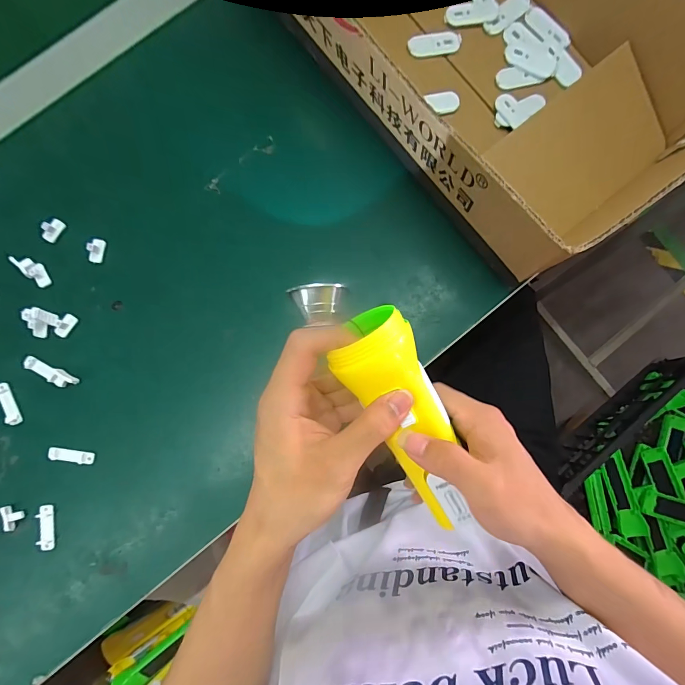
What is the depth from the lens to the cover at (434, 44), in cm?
33.8
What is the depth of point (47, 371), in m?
0.31
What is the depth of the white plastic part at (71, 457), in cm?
31.3
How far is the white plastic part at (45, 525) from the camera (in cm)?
30.9
